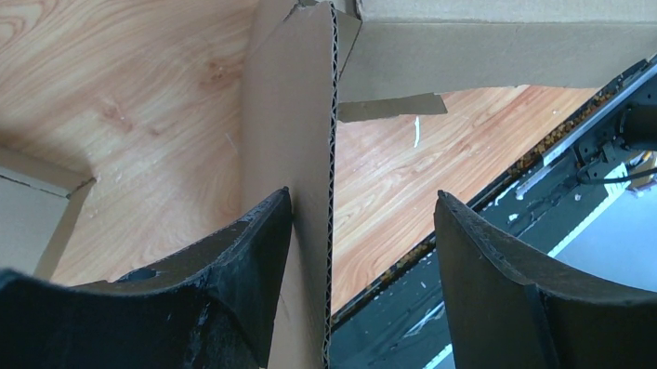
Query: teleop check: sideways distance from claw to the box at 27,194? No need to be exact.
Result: 9 inches left
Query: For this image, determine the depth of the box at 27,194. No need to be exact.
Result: approx. 11 inches
